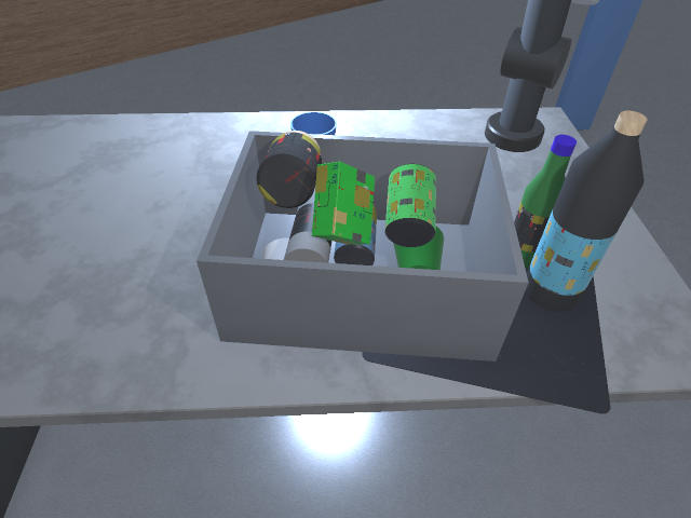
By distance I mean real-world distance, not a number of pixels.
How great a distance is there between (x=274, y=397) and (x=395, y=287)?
0.225 m

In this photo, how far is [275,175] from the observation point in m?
0.699

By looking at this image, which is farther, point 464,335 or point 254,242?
point 254,242

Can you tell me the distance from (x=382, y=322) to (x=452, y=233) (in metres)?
0.300

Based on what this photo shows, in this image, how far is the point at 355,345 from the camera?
701mm

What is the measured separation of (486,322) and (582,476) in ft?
2.907

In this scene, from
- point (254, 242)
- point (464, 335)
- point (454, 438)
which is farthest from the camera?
point (454, 438)

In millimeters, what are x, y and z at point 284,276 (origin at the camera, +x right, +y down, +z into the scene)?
(-76, 22, 607)

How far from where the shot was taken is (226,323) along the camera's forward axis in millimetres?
687

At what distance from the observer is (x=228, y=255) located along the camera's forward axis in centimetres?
69.4

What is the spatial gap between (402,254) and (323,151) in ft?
0.712

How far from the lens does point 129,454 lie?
1283 mm

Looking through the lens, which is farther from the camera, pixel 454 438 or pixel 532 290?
pixel 454 438

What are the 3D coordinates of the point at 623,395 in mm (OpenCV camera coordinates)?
(383, 188, 675)

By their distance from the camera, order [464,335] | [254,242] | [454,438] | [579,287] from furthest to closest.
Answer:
[454,438] > [254,242] > [579,287] > [464,335]

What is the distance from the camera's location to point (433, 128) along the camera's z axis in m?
1.142

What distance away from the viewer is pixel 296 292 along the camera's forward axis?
0.627m

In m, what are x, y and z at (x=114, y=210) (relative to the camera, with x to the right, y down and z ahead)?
(-0.435, -0.091, 0.926)

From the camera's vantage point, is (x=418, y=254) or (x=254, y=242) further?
(x=254, y=242)

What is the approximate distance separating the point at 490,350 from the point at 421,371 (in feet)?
0.330

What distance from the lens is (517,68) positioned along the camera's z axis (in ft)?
3.192

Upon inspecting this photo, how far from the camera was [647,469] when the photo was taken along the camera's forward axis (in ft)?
4.162

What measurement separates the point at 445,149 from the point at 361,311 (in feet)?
1.046
